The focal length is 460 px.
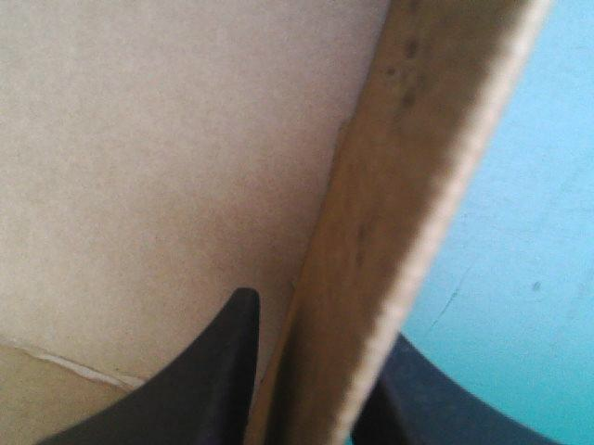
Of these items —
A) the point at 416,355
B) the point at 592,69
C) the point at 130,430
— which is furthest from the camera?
the point at 592,69

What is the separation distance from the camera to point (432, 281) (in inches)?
8.69

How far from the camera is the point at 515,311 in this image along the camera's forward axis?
0.22m

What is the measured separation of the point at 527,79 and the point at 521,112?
0.048 ft

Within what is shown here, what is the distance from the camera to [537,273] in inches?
8.58

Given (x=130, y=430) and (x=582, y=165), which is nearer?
(x=130, y=430)

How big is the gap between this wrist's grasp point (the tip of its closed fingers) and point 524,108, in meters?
0.15

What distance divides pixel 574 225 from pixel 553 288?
0.103 feet

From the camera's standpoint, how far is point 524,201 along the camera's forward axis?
0.21 metres

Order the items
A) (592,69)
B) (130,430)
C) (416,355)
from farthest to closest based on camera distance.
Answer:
(592,69) → (416,355) → (130,430)

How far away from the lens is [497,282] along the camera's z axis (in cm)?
21.9

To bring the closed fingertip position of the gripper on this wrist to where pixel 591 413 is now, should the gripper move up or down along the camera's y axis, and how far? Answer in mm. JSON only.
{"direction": "down", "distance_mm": 74}

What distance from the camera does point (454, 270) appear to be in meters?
0.22

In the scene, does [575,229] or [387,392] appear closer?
[387,392]

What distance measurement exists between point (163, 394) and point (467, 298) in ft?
0.60

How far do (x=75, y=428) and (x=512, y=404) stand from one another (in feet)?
0.75

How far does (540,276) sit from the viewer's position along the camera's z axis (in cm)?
21.8

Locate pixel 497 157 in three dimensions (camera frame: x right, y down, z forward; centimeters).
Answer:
(9.2, -2.0, 21.0)

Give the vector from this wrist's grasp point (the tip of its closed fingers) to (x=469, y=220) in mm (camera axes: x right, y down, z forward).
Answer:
(79, -23, 93)

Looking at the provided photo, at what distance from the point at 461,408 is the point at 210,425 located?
1.47 inches

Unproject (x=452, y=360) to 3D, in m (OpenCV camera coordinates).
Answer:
(0.077, 0.078, 0.227)

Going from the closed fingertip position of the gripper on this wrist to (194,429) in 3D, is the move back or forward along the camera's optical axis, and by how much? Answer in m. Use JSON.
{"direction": "back", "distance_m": 0.061}

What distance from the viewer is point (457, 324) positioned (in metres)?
0.22

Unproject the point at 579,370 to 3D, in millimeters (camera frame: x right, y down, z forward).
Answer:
(138, 83, 226)

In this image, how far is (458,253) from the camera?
0.714 ft

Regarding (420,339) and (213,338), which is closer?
(213,338)

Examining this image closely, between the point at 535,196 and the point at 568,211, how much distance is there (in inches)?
0.69
